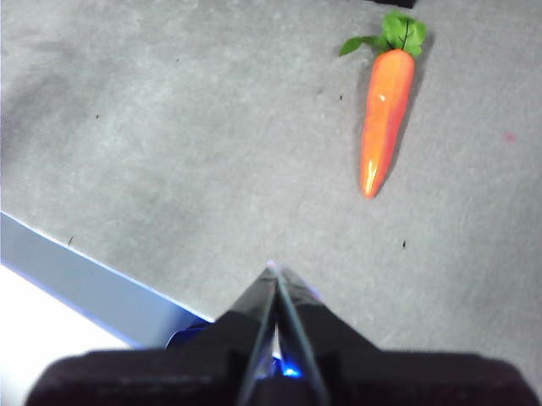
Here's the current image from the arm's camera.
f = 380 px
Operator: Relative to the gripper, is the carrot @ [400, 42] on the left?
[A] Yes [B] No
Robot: [B]
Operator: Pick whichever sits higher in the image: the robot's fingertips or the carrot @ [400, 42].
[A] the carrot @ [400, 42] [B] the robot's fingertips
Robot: [A]
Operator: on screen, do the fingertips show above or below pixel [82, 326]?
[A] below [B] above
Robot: [B]
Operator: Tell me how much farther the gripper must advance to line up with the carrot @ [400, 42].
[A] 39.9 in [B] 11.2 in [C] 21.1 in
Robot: [B]
